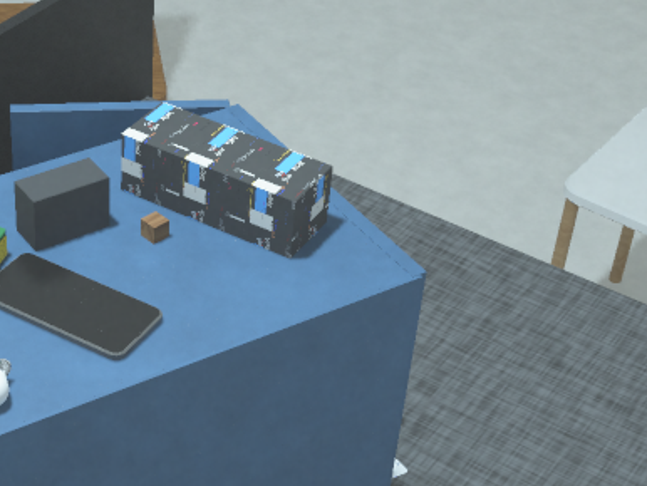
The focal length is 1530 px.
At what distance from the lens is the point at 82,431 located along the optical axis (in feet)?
4.06

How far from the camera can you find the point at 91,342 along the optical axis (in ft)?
4.16

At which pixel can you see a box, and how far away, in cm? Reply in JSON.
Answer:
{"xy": [225, 178], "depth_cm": 138.2}

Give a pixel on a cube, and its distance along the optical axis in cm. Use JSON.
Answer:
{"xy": [155, 227], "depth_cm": 138.4}

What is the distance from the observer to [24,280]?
1.32 m

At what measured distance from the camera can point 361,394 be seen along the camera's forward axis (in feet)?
4.72

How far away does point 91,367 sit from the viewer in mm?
1254

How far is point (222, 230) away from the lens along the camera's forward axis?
141.8cm

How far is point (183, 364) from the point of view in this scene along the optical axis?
4.159ft
